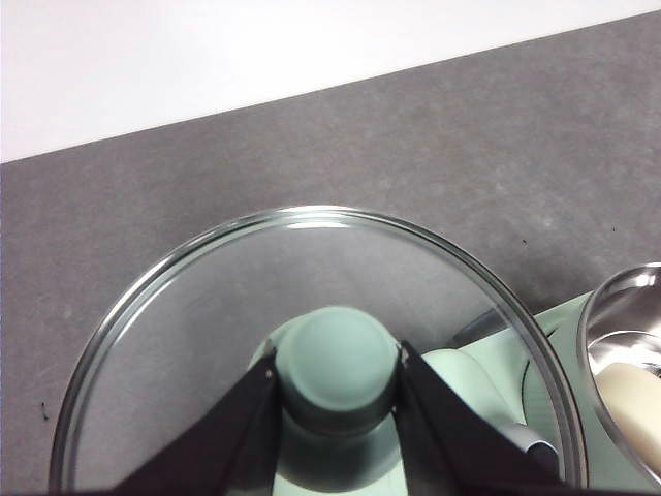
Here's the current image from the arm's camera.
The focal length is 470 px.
Estimate the real-world distance between the point at (242, 326) and the point at (363, 103). approximately 467 mm
From where this photo was taken, how far away is the point at (222, 299)? approximately 169 mm
Identify whichever of the point at (220, 75) and the point at (242, 326) lies farther from the camera. the point at (220, 75)
What's the distance from my viewpoint to the point at (153, 103)? approximately 507 mm
What is the distance between the camera and the point at (217, 202)? approximately 483 mm
I want to know how far the point at (363, 103) is from the camera. approximately 585 mm
Depth reading at the point at (510, 99)? approximately 606 mm
